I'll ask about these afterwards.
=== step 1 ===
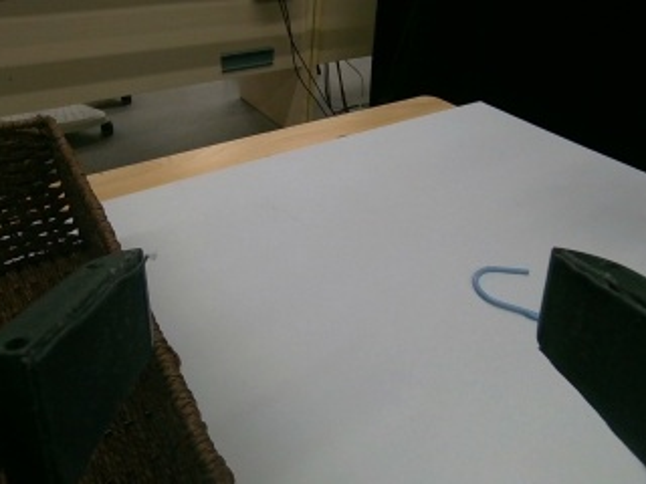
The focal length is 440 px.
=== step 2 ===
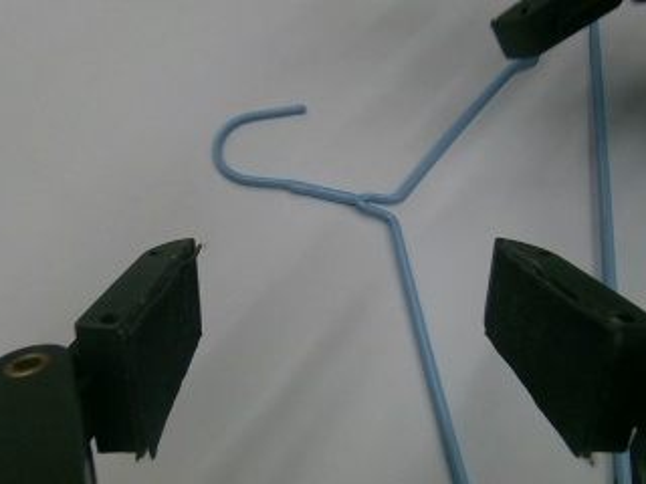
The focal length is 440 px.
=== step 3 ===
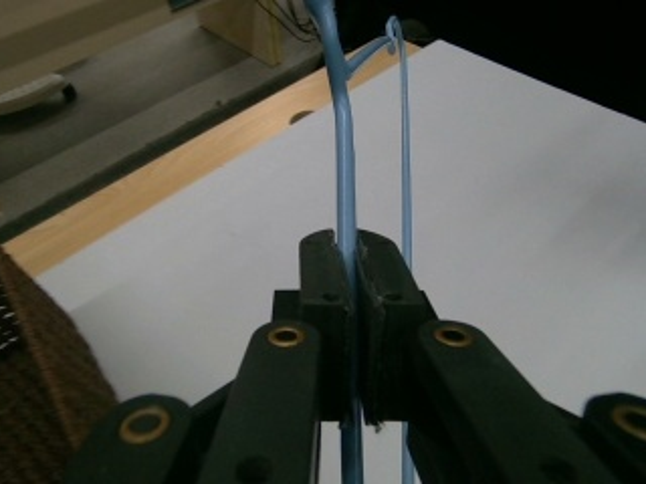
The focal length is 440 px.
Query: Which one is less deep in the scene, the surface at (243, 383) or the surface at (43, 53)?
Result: The surface at (243, 383) is in front.
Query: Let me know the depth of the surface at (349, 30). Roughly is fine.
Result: I'd say 146 centimeters.
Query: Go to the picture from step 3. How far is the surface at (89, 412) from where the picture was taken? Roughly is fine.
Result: The surface at (89, 412) sits about 24 centimeters away.
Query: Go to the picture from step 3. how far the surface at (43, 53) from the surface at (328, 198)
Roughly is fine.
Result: It's about 116 centimeters.
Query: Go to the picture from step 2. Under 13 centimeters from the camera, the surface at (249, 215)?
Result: No.
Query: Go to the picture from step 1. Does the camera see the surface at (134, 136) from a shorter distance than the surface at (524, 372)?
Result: No.
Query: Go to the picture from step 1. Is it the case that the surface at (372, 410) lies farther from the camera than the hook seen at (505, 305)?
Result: No.
